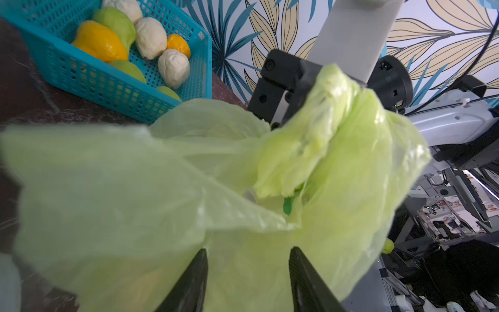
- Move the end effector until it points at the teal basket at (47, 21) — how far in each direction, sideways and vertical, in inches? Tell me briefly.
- Translate 11.5 inches left and 5.4 inches up.
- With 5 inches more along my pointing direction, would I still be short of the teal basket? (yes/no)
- Yes.
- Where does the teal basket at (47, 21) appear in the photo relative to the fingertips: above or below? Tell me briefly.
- In the photo, the teal basket at (47, 21) is above the fingertips.
